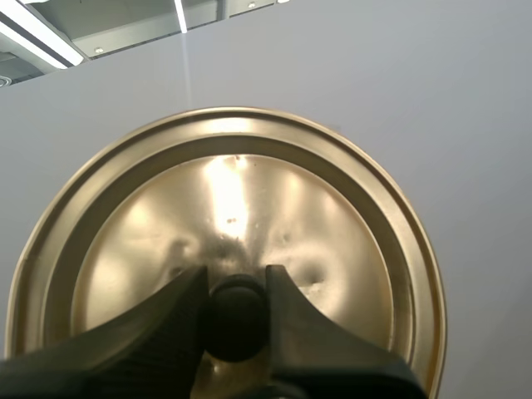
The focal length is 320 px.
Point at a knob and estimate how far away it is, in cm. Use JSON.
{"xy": [236, 320], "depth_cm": 11.1}
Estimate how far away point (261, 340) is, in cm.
10.8
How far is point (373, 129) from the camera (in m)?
0.350
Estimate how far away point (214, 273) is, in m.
0.140
